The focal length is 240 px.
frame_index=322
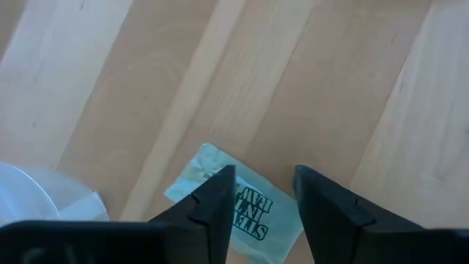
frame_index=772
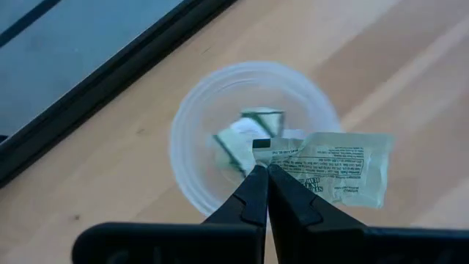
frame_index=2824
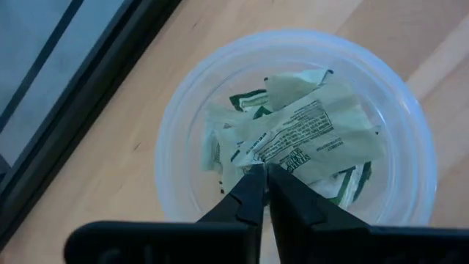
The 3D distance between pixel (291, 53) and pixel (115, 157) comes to 0.15 m.
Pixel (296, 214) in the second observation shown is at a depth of 0.06 m.
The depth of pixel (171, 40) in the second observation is 0.22 m.
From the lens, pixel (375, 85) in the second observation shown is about 0.20 m away.
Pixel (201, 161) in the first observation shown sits 0.11 m from the camera.
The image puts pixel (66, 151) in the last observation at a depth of 0.19 m.
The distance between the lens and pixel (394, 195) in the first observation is 0.10 m.
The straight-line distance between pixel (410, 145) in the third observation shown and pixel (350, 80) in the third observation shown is 0.05 m.
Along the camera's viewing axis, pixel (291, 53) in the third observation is 0.15 m out.
